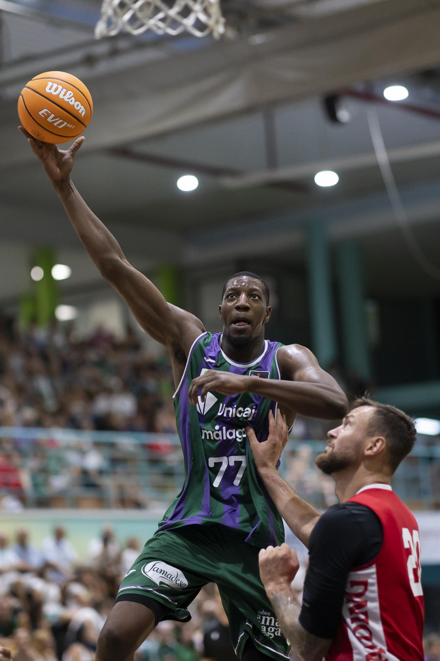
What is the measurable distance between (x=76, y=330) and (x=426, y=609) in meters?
14.0

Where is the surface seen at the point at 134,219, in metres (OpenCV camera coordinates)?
(-2.20, -2.86, 23.31)

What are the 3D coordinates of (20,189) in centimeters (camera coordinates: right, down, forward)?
(-456, -322, 2073)

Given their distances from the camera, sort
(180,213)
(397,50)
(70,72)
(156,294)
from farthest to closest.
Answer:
(180,213)
(70,72)
(397,50)
(156,294)

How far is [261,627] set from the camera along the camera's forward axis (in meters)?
4.21

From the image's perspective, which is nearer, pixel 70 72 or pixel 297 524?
pixel 297 524

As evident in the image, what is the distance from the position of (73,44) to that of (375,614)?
11.7m

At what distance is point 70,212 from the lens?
14.9 feet

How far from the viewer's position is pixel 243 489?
4.30 metres

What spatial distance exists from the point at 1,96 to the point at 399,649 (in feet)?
41.6

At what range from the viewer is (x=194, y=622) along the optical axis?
10.9 m

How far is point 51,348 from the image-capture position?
19.0 meters

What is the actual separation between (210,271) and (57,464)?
1146 cm

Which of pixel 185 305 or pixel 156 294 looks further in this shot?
pixel 185 305

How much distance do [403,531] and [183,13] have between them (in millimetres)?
9036

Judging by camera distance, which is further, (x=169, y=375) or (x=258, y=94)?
(x=169, y=375)

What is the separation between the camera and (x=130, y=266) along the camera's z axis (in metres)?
4.52

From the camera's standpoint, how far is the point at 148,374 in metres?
20.4

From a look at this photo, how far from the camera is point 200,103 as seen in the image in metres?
12.0

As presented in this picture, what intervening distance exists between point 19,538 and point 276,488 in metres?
8.80

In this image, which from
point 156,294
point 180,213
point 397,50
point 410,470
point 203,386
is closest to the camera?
point 203,386

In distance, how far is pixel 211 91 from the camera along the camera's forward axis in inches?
468

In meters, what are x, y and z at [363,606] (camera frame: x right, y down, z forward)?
(0.52, 0.99, 3.27)
